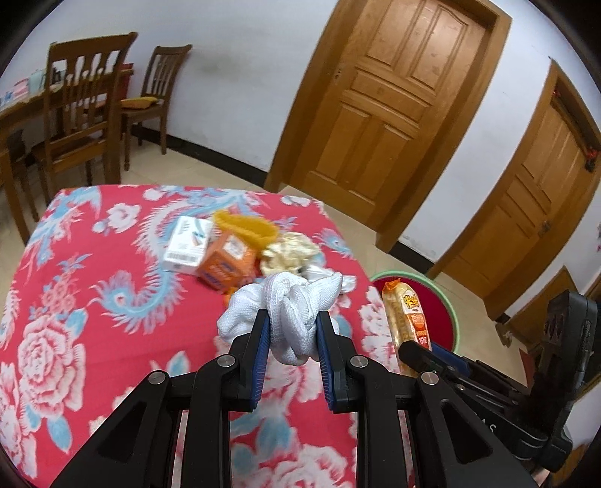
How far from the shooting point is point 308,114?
1278 millimetres

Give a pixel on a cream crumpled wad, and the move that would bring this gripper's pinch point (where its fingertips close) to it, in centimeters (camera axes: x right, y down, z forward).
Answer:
[289,251], offset (-0.7, -4.2, 14.6)

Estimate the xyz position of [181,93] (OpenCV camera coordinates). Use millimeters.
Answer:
(-867, -1248, 1283)

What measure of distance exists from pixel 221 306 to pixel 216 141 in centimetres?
159.9

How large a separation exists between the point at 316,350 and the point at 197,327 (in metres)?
0.163

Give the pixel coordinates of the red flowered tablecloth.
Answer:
[75,300]

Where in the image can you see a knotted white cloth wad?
(297, 300)

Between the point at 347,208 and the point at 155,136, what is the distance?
173.8 centimetres

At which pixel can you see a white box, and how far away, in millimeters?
[188,244], 272 millimeters

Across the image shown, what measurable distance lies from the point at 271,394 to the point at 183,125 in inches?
75.26

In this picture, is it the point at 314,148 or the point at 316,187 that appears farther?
the point at 316,187

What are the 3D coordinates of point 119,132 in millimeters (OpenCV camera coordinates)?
(-992, -704, 887)

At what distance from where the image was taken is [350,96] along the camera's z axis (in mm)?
1211

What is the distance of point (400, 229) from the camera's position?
1.403m

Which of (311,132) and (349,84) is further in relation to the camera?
(311,132)

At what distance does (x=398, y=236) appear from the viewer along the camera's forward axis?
1435 millimetres

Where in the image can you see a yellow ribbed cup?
(248, 229)

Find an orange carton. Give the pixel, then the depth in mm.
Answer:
(225, 260), 230 mm

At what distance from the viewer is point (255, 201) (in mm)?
431

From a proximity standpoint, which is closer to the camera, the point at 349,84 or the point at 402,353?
the point at 402,353

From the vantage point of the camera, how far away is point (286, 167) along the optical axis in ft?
4.906

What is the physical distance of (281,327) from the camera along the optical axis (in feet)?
0.374

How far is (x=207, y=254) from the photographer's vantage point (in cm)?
24.2
